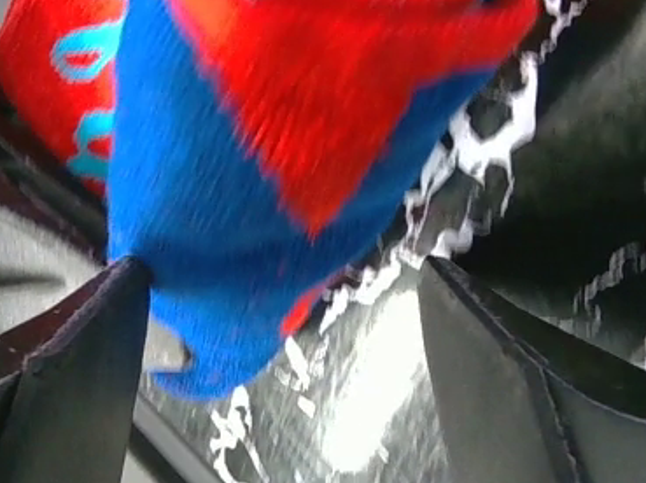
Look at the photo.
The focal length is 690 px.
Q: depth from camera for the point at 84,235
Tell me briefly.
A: Estimated at 6.9 inches.
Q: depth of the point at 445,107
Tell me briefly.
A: Approximately 4.4 inches.
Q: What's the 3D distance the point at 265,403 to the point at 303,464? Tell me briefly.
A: That's roughly 0.9 inches.
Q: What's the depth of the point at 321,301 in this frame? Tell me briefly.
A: Its depth is about 7.3 inches.
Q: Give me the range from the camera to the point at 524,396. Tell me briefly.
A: That's 3.5 inches.
